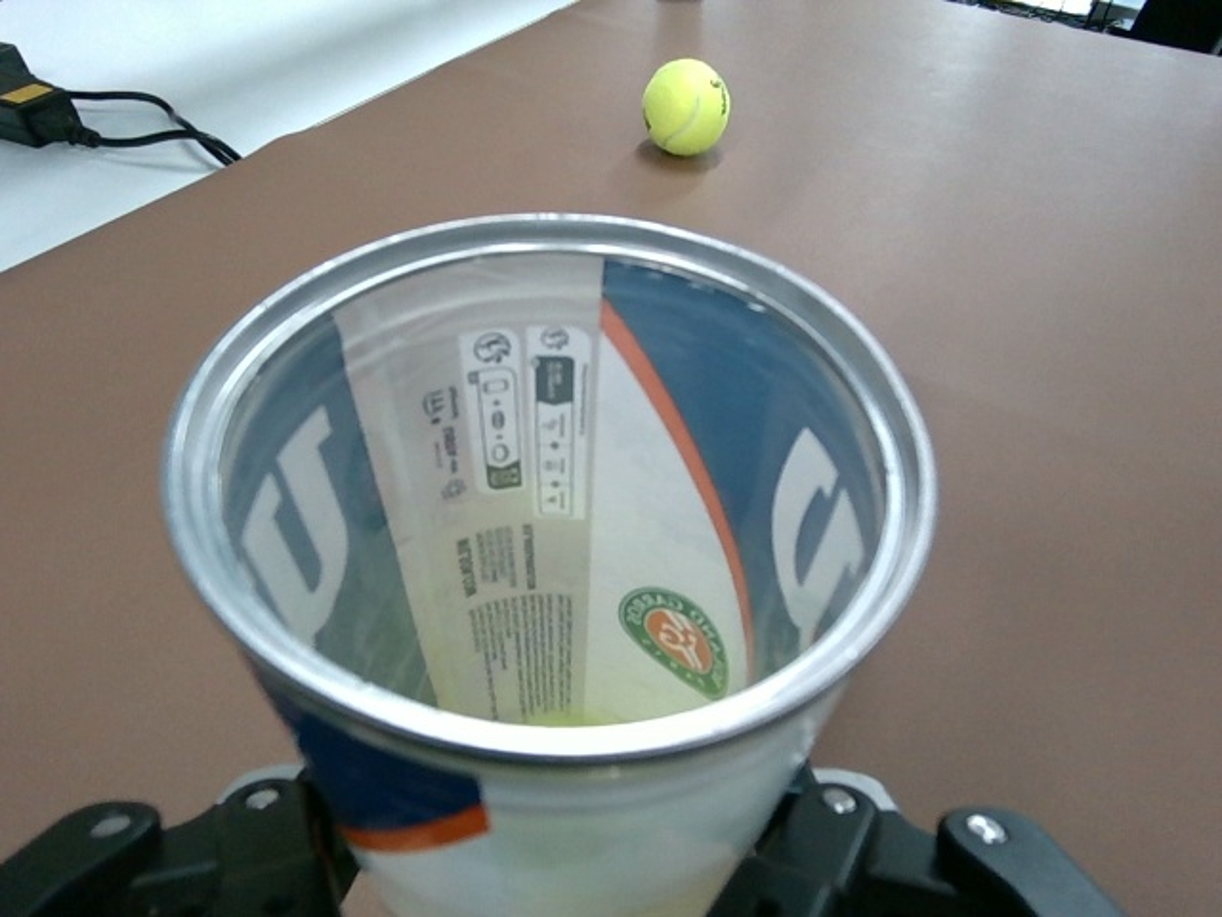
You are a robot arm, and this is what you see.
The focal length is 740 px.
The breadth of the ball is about 7cm.
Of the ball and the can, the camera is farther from the ball.
